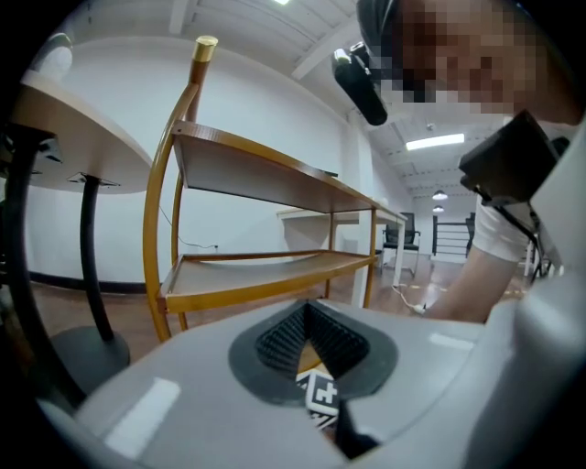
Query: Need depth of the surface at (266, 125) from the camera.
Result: about 127.5 cm
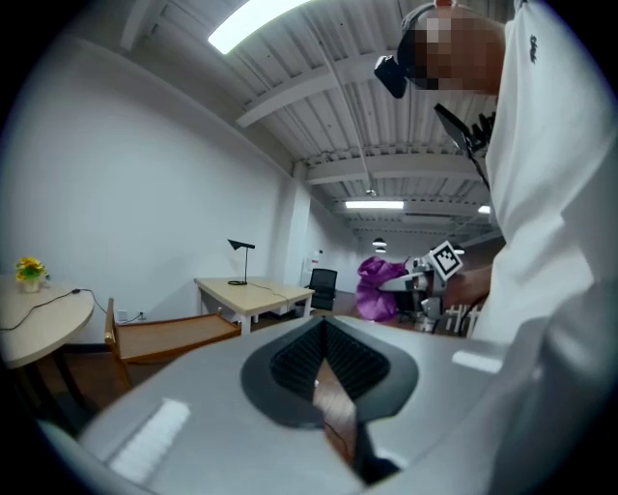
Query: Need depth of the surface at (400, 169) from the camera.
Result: about 216.6 cm
